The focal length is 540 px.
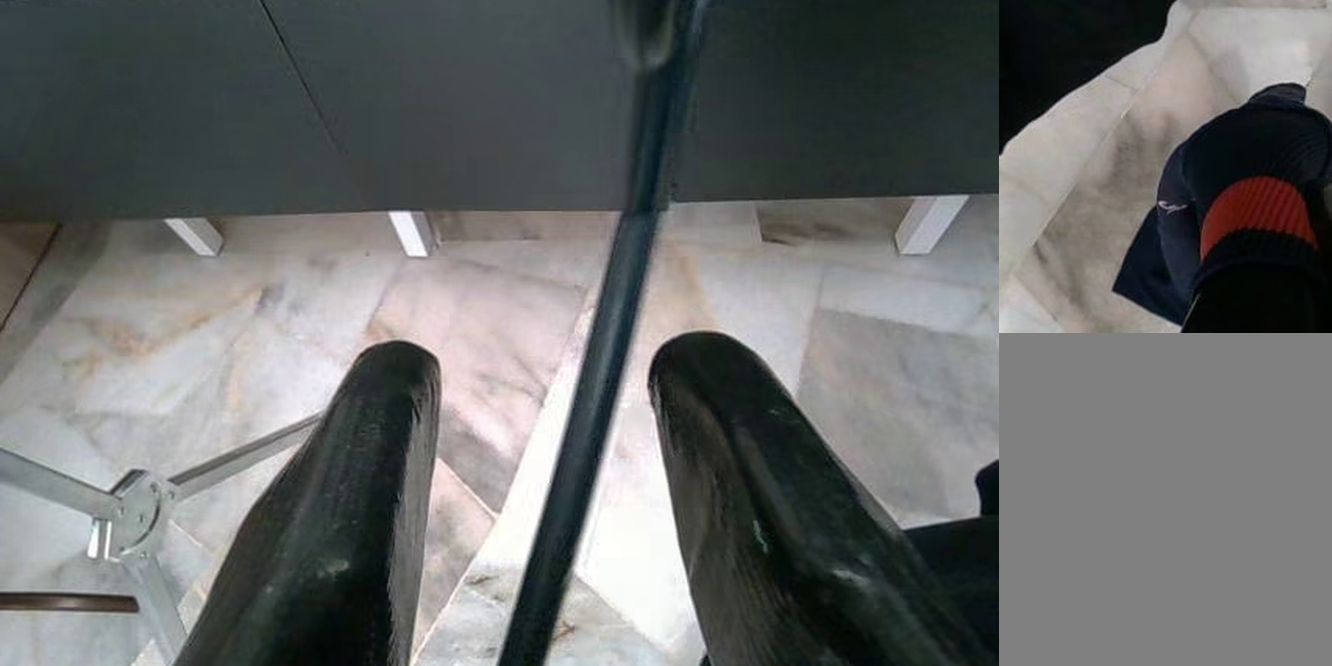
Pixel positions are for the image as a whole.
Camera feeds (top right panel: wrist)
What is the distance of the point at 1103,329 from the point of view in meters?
0.651

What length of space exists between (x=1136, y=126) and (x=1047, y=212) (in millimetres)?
154

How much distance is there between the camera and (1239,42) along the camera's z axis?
25.10 inches

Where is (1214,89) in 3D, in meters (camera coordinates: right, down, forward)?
(0.060, -0.091, 0.641)

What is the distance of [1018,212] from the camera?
0.686 meters

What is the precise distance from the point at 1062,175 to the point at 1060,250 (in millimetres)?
91

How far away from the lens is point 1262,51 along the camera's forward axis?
631 mm

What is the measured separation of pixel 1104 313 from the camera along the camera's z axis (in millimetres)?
652

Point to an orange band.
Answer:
[1252,211]

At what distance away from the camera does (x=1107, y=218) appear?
0.659m

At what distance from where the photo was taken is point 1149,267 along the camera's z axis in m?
0.634

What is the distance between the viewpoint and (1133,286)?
0.638 metres

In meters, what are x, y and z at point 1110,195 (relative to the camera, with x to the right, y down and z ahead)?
(-0.065, 0.036, 0.660)

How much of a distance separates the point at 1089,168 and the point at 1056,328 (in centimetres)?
19.9

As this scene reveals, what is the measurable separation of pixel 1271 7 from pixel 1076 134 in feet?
0.924
